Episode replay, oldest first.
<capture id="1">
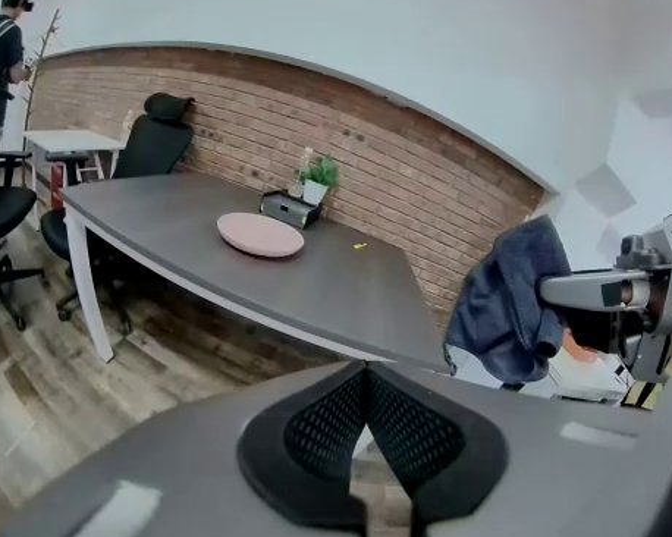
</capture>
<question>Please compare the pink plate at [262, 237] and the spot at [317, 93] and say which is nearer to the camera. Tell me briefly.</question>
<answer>Going with the pink plate at [262, 237].</answer>
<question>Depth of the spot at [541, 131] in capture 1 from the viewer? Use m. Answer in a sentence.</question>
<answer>I'd say 0.667 metres.</answer>
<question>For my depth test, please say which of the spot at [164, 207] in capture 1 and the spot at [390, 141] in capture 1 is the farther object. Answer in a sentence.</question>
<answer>The farther one is the spot at [390, 141] in capture 1.</answer>
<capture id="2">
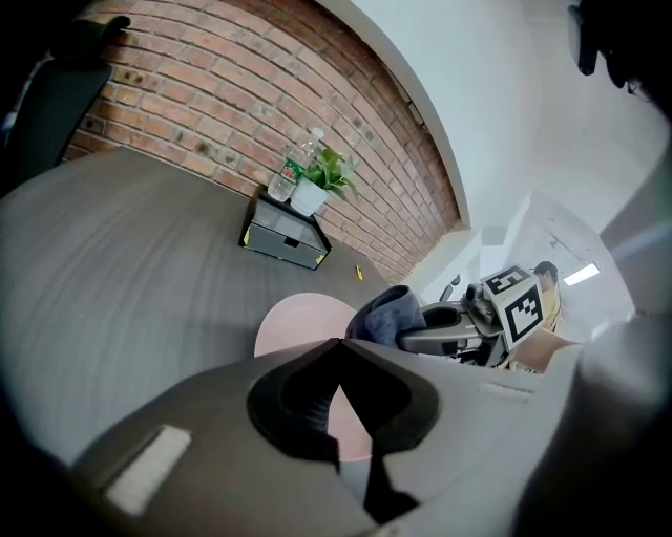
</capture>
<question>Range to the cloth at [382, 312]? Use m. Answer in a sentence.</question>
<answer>Its depth is about 0.179 metres.</answer>
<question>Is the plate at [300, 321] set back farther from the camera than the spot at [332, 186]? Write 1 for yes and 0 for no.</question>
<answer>0</answer>
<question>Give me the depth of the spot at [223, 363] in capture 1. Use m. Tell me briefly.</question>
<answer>About 1.054 metres from the camera.</answer>
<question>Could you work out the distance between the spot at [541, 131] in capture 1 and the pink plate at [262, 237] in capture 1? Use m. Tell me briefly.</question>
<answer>Close to 1.326 metres.</answer>
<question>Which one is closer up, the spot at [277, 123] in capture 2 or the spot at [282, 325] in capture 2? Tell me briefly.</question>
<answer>The spot at [282, 325] in capture 2, I think.</answer>
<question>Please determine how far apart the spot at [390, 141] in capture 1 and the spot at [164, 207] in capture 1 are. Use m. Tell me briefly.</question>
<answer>About 0.980 metres, straight-line.</answer>
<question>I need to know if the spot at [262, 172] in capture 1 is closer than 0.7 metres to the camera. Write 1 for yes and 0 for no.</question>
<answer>0</answer>
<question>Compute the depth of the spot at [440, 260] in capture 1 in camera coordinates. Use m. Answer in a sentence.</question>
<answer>I'd estimate 1.147 metres.</answer>
